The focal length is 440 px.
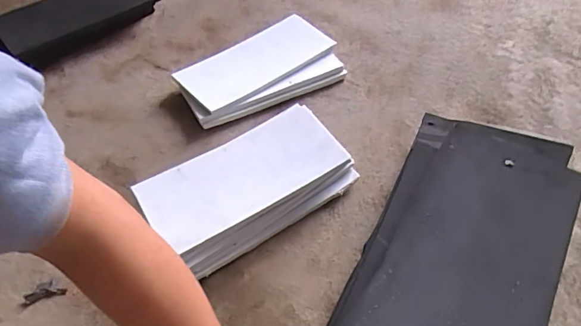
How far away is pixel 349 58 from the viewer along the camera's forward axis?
852 mm

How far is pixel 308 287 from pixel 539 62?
0.638 meters

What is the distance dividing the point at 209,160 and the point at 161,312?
37.5 cm

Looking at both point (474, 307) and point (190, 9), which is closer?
point (474, 307)

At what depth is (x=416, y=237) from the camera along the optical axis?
1.792 feet

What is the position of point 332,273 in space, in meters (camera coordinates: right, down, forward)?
(0.056, 0.149, 0.589)

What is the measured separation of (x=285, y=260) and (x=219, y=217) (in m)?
0.111

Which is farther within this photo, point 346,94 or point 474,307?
point 346,94

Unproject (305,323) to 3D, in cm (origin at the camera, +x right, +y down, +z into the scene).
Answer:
(1.9, 20.1, 55.2)

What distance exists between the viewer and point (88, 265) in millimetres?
256

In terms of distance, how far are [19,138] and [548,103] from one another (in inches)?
32.21

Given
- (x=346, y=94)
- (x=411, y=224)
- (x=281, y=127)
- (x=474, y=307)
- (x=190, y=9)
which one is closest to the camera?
(x=474, y=307)

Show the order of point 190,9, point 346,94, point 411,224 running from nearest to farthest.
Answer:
point 411,224
point 346,94
point 190,9

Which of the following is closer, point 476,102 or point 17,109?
point 17,109

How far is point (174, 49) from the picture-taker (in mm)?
865

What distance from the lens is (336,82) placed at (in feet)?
2.639

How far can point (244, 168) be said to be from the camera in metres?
0.618

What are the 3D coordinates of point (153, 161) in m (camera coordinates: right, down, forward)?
(-0.215, -0.002, 0.695)

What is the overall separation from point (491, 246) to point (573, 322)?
0.490 ft

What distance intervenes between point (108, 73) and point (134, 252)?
2.155 feet

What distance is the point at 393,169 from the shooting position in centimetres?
70.1

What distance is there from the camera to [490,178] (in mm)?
602

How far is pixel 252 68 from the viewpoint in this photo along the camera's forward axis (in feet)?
2.535
